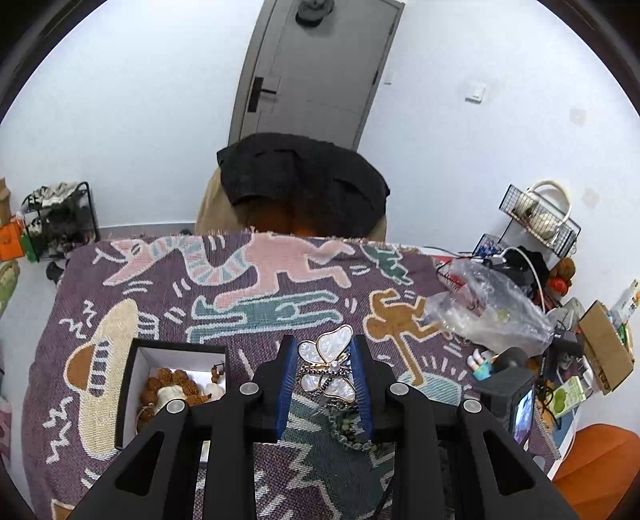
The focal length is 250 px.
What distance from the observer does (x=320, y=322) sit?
0.35 m

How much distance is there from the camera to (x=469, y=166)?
2.715 ft

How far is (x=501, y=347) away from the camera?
1.103 feet

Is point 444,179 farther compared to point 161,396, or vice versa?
point 444,179

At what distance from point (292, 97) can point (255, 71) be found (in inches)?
11.89

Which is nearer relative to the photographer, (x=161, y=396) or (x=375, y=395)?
(x=375, y=395)

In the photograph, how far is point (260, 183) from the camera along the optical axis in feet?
1.77

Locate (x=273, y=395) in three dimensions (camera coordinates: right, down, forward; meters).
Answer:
(-0.017, 0.042, 0.079)

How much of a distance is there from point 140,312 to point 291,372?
294 millimetres

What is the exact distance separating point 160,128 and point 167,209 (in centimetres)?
58.4

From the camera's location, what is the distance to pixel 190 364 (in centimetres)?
22.5

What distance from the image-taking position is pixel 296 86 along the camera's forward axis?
1.18m

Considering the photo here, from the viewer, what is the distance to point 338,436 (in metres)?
0.23

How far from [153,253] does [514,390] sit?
49.5cm

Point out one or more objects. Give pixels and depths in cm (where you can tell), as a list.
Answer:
- white butterfly pendant (327, 370)
- black box (132, 384): 16.8 cm
- wire rack (540, 216)

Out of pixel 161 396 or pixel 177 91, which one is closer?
pixel 161 396

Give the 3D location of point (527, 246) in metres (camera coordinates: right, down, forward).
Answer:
(0.713, -0.110, 0.631)

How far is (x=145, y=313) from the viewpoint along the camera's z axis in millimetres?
273
